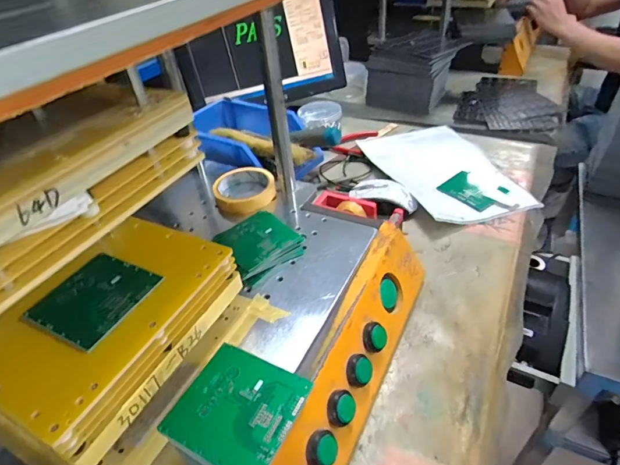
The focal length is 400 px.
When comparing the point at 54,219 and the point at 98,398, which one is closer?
the point at 54,219

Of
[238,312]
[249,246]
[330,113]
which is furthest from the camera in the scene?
[330,113]

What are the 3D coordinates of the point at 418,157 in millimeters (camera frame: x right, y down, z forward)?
(210, -145, 766)

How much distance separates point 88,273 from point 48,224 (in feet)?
0.527

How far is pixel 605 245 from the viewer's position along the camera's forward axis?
858 millimetres

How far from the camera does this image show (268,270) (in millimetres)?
473

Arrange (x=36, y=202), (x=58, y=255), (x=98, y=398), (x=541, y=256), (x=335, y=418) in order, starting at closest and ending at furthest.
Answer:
(x=36, y=202) → (x=58, y=255) → (x=98, y=398) → (x=335, y=418) → (x=541, y=256)

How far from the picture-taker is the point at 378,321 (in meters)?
0.445

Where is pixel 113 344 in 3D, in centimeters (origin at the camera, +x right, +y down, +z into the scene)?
(-15.1, 8.6, 30.6)

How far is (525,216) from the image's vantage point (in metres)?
0.642

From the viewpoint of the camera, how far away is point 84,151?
0.229 meters

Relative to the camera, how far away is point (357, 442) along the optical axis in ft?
1.253

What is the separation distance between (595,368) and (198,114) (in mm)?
800

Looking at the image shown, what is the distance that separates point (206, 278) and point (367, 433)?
226 millimetres

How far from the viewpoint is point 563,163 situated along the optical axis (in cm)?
132.4

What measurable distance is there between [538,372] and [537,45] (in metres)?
1.008

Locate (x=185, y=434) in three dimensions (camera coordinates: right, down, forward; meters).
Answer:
(-0.090, 0.146, 0.288)

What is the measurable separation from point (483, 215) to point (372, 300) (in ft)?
1.019

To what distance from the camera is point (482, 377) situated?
0.435m

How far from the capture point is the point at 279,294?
44.6 centimetres

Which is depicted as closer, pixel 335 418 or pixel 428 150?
pixel 335 418

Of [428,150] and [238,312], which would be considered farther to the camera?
[428,150]

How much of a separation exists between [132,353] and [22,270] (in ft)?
0.369
